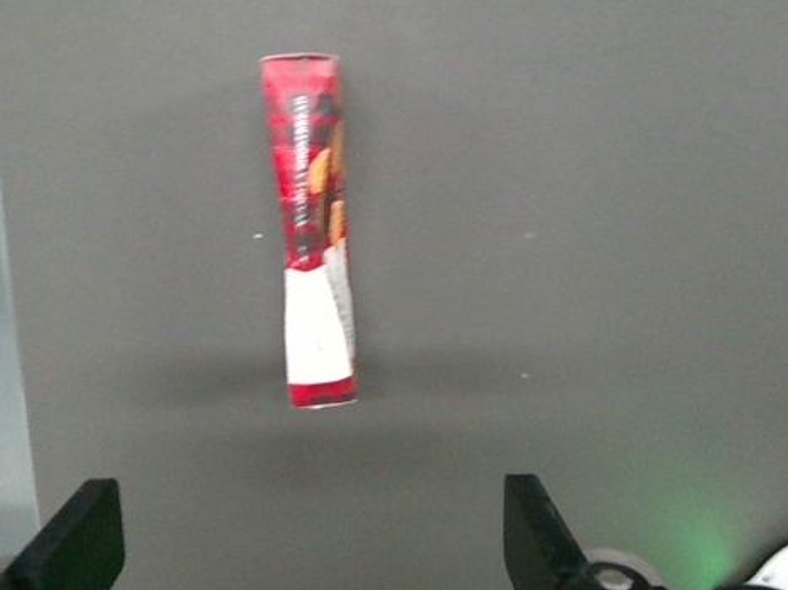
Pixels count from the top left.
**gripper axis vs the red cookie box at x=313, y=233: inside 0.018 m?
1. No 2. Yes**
1.

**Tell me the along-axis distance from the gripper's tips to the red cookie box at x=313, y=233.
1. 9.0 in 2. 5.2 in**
1.

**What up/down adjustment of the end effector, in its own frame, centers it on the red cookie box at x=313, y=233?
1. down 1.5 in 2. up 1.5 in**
2.

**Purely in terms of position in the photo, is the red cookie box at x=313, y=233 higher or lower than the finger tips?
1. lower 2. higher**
2.

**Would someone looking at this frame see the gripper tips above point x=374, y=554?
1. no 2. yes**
2.

